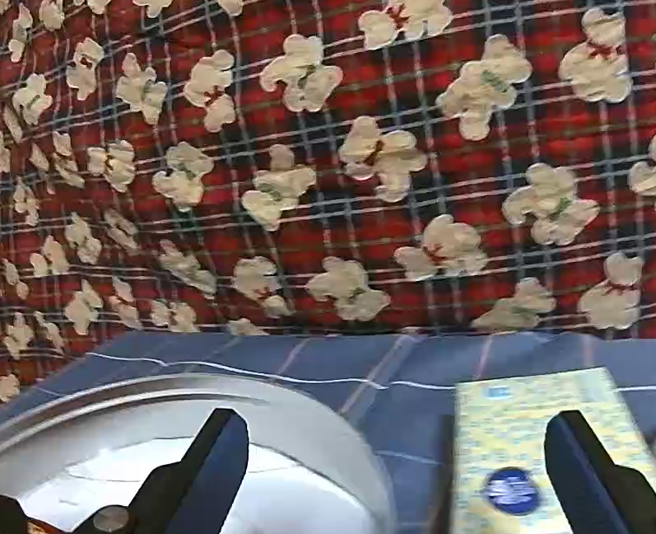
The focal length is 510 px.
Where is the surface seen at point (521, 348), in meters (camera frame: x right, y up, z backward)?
(0.164, -0.069, -0.406)

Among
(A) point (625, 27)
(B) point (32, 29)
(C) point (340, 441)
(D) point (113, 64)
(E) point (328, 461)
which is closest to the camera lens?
(C) point (340, 441)

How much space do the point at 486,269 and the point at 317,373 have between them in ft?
0.565

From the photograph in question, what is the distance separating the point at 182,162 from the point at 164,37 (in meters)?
0.133

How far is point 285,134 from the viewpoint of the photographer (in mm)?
439

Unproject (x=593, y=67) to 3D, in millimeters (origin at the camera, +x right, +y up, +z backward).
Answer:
(201, 159, -333)

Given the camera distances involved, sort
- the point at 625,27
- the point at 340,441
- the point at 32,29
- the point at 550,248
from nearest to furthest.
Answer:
the point at 340,441 < the point at 625,27 < the point at 550,248 < the point at 32,29

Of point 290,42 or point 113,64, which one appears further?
point 113,64

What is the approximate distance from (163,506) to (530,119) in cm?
37.7

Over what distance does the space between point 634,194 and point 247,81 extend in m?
0.351

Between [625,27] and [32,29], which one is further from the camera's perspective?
[32,29]

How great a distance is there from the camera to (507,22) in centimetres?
34.3

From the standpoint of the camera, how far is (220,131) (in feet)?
1.517

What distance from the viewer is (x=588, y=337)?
0.395 metres

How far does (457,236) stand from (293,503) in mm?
258

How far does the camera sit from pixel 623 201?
360 mm

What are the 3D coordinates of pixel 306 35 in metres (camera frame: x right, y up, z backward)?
(-0.023, 0.201, -0.409)

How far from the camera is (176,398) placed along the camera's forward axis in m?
0.321

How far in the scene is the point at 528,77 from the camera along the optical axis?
353mm

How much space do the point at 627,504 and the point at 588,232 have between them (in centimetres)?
35.8

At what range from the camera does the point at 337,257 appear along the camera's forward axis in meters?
0.465

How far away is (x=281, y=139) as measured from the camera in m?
0.443
